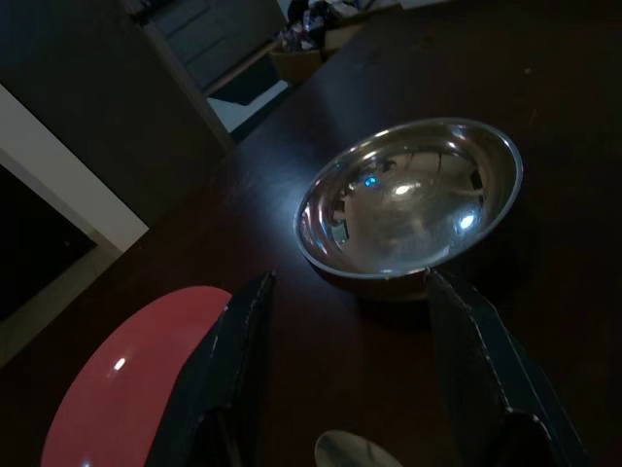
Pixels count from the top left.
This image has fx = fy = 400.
Q: am i right that point (237, 264) is further from camera than point (494, 181)
A: Yep.
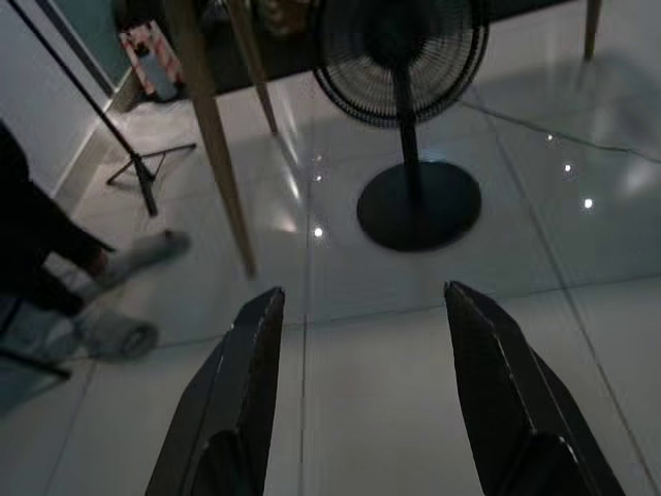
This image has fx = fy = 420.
Q: am i right that point (533, 220) is further from camera than point (245, 30)
A: Nope.
